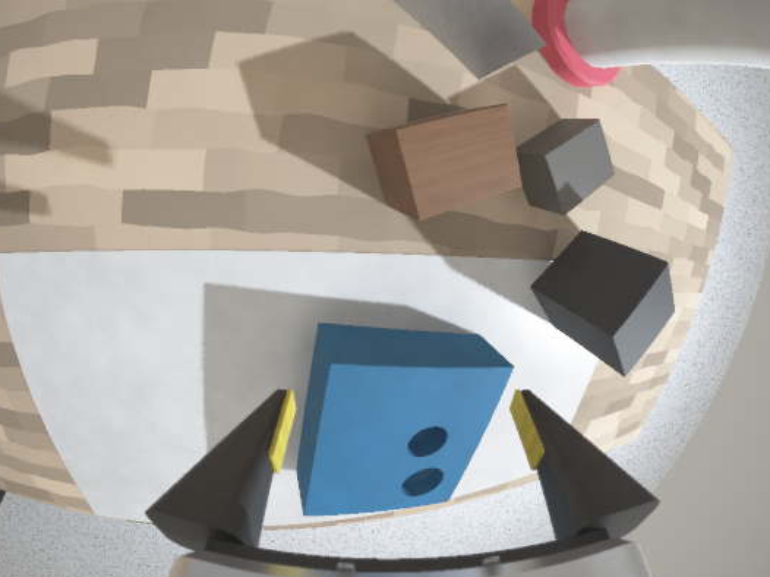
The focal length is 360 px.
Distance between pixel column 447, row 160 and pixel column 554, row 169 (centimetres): 8.6
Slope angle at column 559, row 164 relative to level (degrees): 0
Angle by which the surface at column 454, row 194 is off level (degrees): 0
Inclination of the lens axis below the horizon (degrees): 63
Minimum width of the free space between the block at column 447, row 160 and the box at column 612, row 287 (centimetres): 10.5
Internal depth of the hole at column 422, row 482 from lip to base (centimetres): 1.4
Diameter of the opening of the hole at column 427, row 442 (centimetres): 3.1
